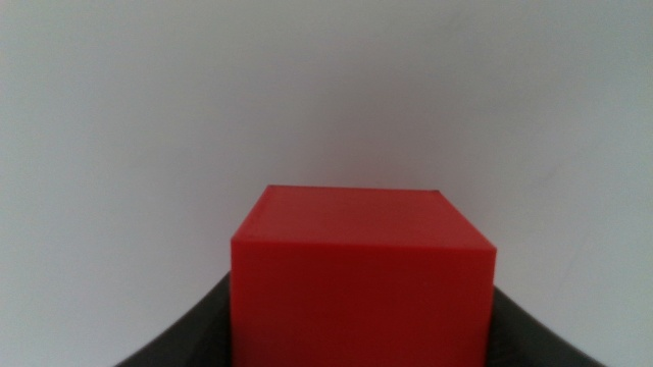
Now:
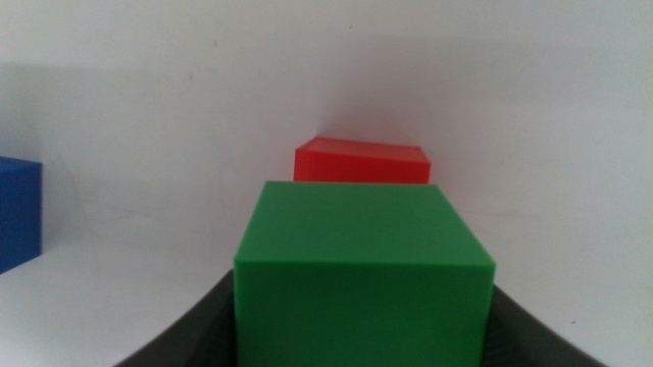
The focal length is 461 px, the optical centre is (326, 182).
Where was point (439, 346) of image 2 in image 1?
moved
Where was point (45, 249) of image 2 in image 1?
out of view
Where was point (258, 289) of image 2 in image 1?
moved
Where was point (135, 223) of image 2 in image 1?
out of view
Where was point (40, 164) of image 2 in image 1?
out of view
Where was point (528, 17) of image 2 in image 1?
hidden
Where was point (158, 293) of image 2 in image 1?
out of view
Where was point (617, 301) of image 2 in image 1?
out of view
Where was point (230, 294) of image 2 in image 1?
on the gripper
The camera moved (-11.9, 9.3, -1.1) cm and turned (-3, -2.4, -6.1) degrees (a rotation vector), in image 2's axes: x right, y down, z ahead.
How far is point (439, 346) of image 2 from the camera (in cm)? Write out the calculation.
Match in image 1: it moved, so can't triangulate
Depth by eye ≈ 10.1 cm
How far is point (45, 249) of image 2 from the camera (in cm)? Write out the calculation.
Match in image 1: out of view, so can't triangulate
Depth by eye ≈ 24.5 cm
